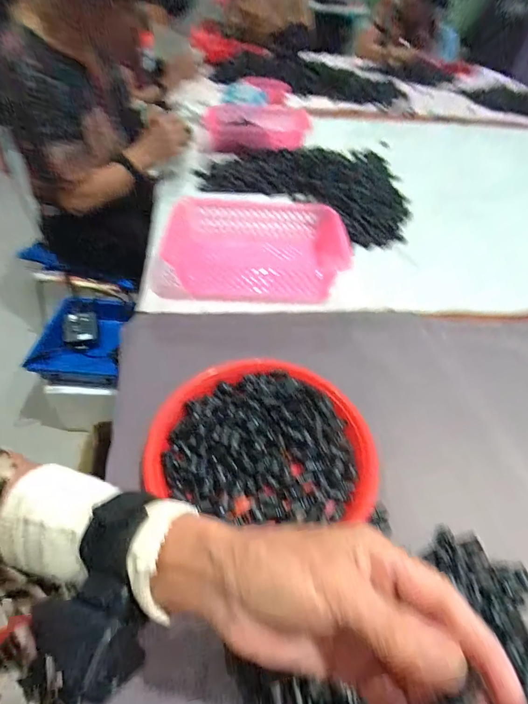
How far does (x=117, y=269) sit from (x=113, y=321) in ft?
0.696

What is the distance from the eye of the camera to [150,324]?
1.909 feet

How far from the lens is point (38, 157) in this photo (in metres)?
0.824

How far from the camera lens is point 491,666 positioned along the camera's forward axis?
0.463 feet

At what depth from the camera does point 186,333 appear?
572 mm

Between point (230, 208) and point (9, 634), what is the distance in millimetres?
683

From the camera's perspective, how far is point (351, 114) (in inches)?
59.39

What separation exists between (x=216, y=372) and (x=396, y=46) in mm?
2508

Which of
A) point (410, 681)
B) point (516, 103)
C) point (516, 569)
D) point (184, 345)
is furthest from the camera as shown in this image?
point (516, 103)

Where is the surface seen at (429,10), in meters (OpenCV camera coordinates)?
(0.873, -1.802, 1.954)

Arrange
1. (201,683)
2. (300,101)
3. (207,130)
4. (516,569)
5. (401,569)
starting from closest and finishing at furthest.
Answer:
1. (401,569)
2. (201,683)
3. (516,569)
4. (207,130)
5. (300,101)

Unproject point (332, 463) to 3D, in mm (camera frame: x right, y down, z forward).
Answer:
(80, 130, 429)

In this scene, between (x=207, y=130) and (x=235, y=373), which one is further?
(x=207, y=130)

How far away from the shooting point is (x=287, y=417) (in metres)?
0.455

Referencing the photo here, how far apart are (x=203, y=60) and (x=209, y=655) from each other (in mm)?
2040

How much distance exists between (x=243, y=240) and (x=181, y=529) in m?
0.644

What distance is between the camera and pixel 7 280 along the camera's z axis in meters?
1.624

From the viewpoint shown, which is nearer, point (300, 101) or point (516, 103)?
point (300, 101)

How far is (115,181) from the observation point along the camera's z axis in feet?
2.840

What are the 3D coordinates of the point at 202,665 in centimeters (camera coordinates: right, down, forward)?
(-5.2, 26.8, 31.6)

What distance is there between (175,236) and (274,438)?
46.8cm

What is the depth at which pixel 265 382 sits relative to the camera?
0.490 meters
